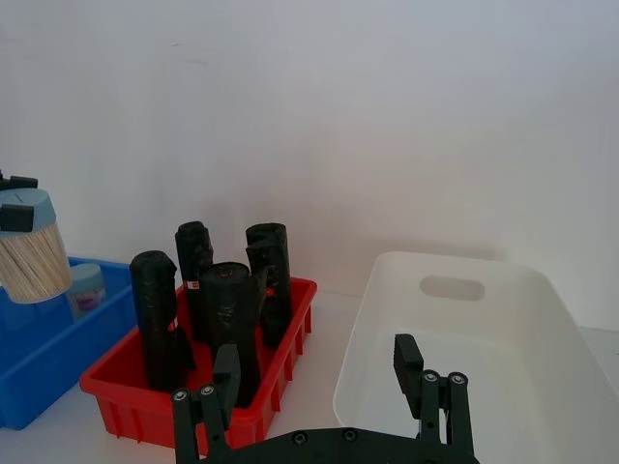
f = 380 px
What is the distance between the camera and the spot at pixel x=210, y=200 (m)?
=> Roughly 0.630 meters from the viewpoint.
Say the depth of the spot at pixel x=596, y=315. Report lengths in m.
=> About 0.527 meters.
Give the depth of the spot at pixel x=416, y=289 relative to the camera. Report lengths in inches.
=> 19.8 inches.
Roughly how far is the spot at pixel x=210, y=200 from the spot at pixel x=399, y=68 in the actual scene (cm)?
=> I'd say 35.2 centimeters.
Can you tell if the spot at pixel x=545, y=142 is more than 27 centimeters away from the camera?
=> yep
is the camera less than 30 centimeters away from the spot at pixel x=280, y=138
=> nope
